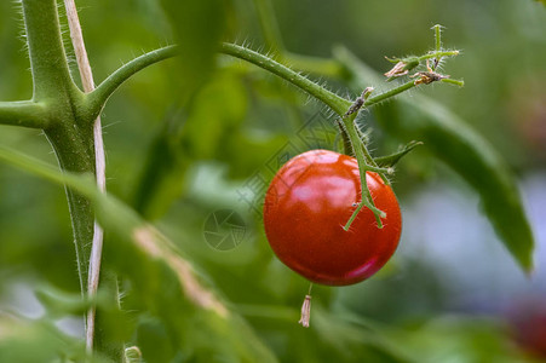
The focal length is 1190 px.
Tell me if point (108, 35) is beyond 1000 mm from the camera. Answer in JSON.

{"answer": false}

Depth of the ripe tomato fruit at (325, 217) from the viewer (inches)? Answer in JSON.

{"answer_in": 11.6}

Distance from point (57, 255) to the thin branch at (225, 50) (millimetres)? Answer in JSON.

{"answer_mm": 278}

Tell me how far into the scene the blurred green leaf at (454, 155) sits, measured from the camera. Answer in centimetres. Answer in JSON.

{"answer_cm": 39.7}

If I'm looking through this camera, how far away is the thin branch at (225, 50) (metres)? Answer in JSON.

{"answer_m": 0.276}

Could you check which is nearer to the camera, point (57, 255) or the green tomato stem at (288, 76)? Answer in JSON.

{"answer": "green tomato stem at (288, 76)"}

